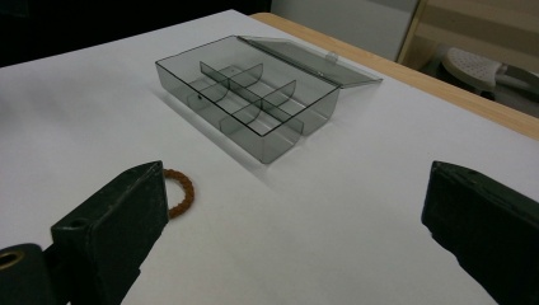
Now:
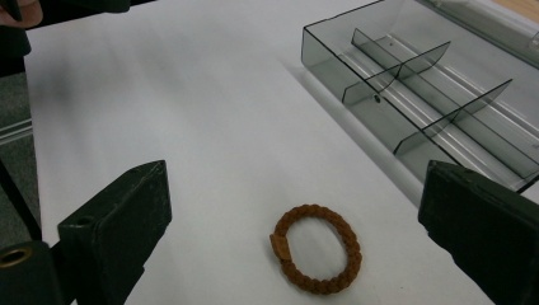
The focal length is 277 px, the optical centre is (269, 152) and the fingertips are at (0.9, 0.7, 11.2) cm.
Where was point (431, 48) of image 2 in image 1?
[249, 68]
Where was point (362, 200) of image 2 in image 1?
[201, 163]
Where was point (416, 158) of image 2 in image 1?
[239, 134]
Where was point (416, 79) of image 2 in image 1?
[242, 88]
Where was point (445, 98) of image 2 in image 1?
[254, 95]
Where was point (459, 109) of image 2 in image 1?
[261, 100]
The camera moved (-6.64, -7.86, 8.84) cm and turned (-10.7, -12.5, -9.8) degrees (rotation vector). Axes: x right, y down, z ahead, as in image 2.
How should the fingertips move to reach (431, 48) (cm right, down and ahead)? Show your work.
Match in image 1: (249, 68)
Lens distortion: small
With the camera's turn undone = (249, 68) rotated by (10.7, 12.5, 9.8) degrees = (331, 9)
Shift in x = 331 - 431 = -100 px
Pixels from centre = 331 - 269 = 62 px
Depth = (focal length * move right - pixels from centre * move ahead) / shift = (277 * (-6.64) - 62 * 8.84) / (-100) = (-1839.28 - 548.08) / (-100) = -2387.36 / (-100) = 23.9 cm
Right of the camera ≈ 14.2 cm
Down from the camera ≈ -9.0 cm
From the fingertips = (right, down, depth) - fingertips = (14.2, -9.0, 23.9) - (0.9, 0.7, 11.2) = (13.3, -9.7, 12.7) cm
Between the fingers? no
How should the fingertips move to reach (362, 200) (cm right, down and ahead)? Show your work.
Match in image 1: (201, 163)
Lens distortion: small
With the camera's turn undone = (201, 163) rotated by (10.7, 12.5, 9.8) degrees = (266, 105)
Shift in x = 266 - 362 = -96 px
Pixels from centre = 266 - 269 = -3 px
Depth = (focal length * move right - pixels from centre * move ahead) / shift = (277 * (-6.64) - (-3) * 8.84) / (-96) = (-1839.28 - (-26.52)) / (-96) = -1812.76 / (-96) = 18.9 cm
Right of the camera = (x - centre x) * depth / focal length = (362 - 269) * 18.9 / 277 = 6.3 cm
Down from the camera = (y - centre y) * depth / focal length = (200 - 152) * 18.9 / 277 = 3.3 cm
From the fingertips = (right, down, depth) - fingertips = (6.3, 3.3, 18.9) - (0.9, 0.7, 11.2) = (5.4, 2.6, 7.7) cm
Between the fingers? no
